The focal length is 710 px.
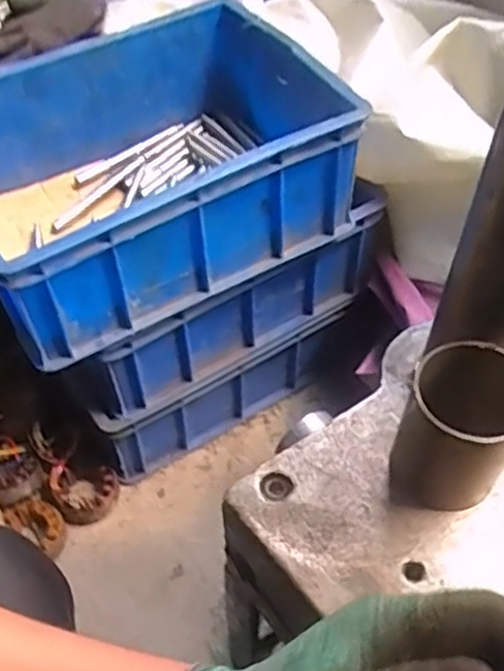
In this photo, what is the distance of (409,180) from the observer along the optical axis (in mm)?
853

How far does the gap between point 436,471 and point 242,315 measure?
0.48 metres

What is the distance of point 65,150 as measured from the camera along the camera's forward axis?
0.90 m

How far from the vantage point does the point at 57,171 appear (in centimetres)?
91.6

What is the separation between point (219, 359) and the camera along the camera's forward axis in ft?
2.90

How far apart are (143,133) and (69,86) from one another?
11.4 cm

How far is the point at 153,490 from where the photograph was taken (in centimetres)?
93.9

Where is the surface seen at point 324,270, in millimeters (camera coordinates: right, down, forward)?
(90, -74, 913)

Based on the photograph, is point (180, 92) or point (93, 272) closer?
point (93, 272)

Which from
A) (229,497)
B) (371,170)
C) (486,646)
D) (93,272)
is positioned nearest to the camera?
(486,646)

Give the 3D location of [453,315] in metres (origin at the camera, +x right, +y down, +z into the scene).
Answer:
(0.123, -0.010, 0.442)

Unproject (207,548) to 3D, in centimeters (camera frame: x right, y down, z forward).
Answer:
(-5.7, 27.3, 87.1)

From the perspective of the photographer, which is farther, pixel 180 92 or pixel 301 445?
pixel 180 92

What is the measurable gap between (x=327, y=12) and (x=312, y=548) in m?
0.72

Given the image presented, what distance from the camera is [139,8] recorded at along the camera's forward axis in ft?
2.94

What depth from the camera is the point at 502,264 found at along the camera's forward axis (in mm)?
403

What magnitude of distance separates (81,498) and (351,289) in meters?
0.45

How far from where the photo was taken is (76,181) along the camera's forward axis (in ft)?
2.92

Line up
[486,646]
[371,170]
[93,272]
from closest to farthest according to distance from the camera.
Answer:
1. [486,646]
2. [93,272]
3. [371,170]

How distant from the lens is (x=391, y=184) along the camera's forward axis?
0.89 metres

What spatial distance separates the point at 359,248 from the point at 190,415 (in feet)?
0.98

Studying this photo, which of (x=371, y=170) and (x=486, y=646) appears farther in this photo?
(x=371, y=170)

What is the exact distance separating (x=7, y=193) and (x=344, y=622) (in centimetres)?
76.7
